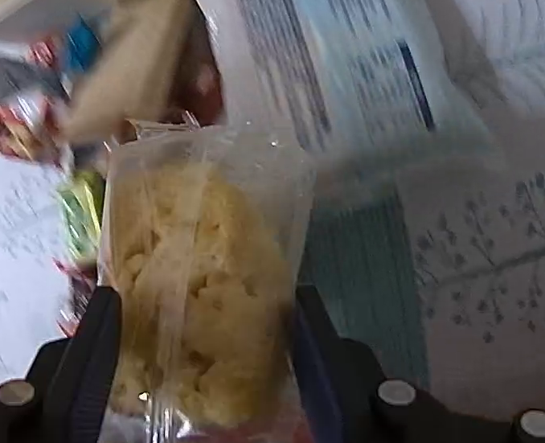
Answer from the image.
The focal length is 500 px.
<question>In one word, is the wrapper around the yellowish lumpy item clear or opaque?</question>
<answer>Clear</answer>
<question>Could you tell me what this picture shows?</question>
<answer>A gripper with dark fingers is around a clear plastic packet of something yellowish and lumpy, with other packets and a patterned surface blurred behind it.</answer>
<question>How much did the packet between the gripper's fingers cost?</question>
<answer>I can't tell its price from the photo.</answer>
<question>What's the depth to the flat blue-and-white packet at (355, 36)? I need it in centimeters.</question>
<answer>around 21.8cm</answer>
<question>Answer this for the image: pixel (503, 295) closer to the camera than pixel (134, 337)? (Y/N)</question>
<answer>N</answer>
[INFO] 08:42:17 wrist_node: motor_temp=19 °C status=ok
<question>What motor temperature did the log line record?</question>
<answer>The log recorded a motor temperature of 19 °C.</answer>
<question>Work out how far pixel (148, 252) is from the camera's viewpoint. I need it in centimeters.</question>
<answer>around 12.6cm</answer>
